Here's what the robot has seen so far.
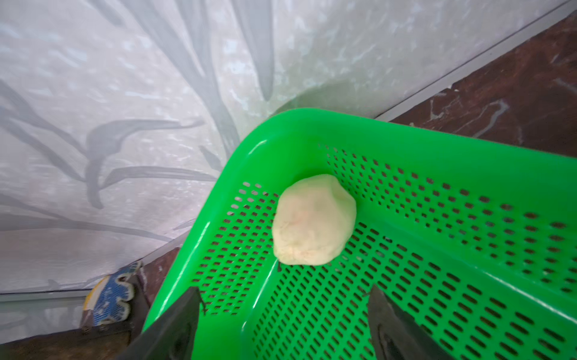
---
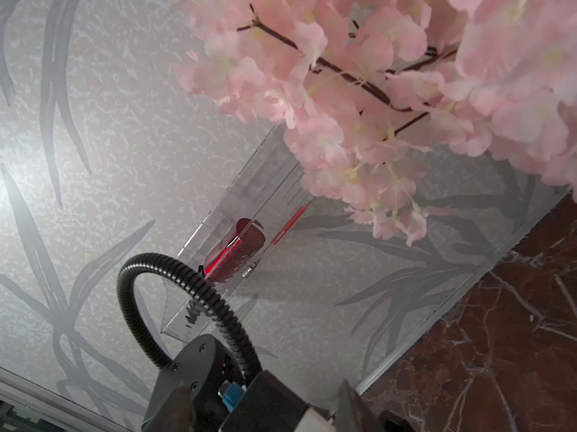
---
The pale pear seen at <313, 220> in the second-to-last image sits 0.16 m from the camera.
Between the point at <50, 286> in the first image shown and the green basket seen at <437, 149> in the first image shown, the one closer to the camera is the green basket seen at <437, 149> in the first image shown.
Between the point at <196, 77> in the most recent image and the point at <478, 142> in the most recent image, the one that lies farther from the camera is the point at <478, 142> in the most recent image.
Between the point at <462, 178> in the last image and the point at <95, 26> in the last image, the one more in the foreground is the point at <95, 26> in the last image.
